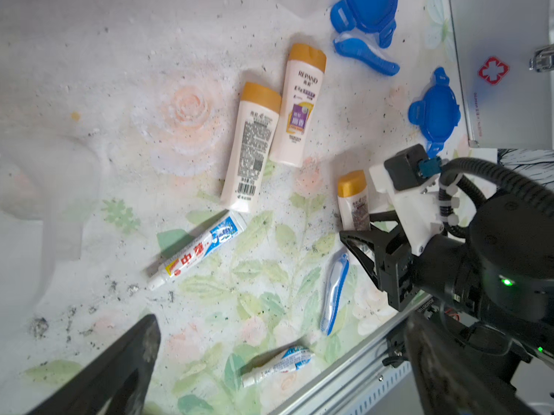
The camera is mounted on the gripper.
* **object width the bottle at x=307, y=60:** 3.4 cm.
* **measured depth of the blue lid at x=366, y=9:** 30.3 cm.
